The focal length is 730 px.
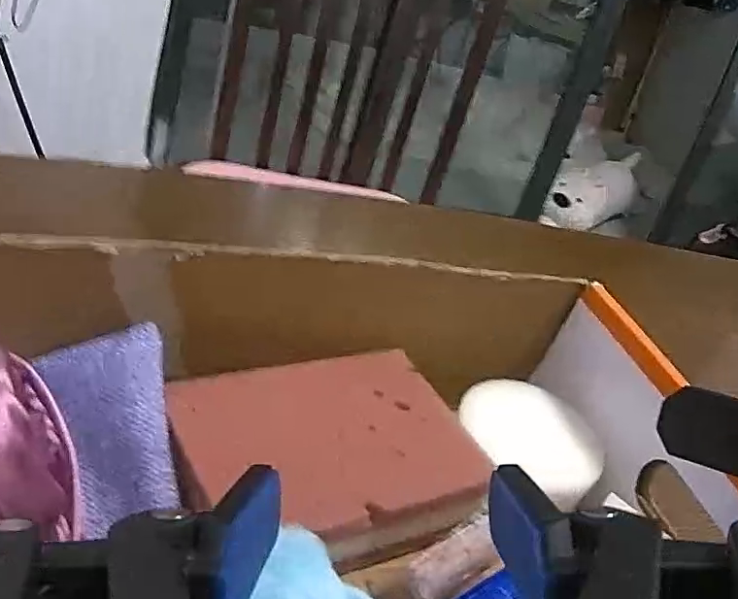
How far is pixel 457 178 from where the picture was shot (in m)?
2.14

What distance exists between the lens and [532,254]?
1.536ft

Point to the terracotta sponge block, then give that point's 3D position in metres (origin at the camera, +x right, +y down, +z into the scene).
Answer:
(322,433), at (-0.015, 0.043, 0.231)

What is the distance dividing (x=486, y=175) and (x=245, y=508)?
2105mm

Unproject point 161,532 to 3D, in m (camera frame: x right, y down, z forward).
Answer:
(-0.029, 0.033, 0.096)

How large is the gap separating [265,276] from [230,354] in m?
0.03

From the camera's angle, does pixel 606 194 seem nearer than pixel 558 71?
No

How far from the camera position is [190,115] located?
1805 mm

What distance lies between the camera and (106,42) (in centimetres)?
152.7

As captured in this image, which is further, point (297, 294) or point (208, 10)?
point (208, 10)

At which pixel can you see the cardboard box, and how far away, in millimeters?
[623,326], 271 millimeters

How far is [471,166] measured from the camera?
6.978ft

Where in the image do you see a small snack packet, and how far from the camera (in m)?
[453,564], 0.213 m

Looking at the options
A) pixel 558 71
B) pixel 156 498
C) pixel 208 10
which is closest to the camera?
pixel 156 498

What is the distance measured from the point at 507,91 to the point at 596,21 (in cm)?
33.4

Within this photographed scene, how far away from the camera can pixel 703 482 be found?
227 mm

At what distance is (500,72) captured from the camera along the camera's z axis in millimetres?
1988

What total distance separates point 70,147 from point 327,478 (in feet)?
5.42

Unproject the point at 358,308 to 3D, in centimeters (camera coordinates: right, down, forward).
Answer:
(-0.4, 0.3, 26.9)

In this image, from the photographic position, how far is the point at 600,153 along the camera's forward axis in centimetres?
248.7
